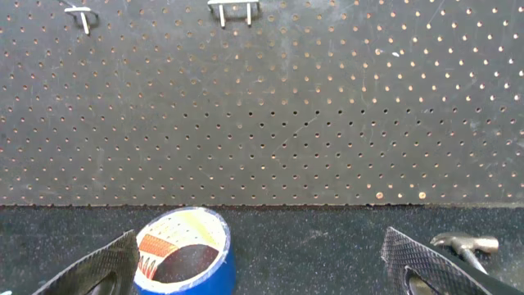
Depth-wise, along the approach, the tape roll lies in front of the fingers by 106 mm.
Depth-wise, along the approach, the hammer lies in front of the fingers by 118 mm.
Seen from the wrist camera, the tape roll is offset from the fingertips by 76 mm left.
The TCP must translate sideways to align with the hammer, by 198 mm right.
